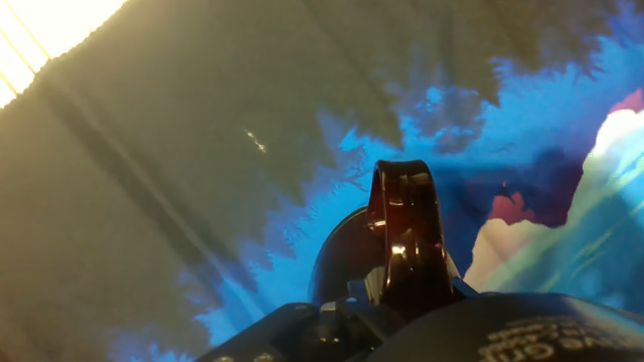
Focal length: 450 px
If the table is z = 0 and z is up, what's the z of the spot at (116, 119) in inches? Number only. 0.0
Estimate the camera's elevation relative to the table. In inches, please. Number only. 16.8
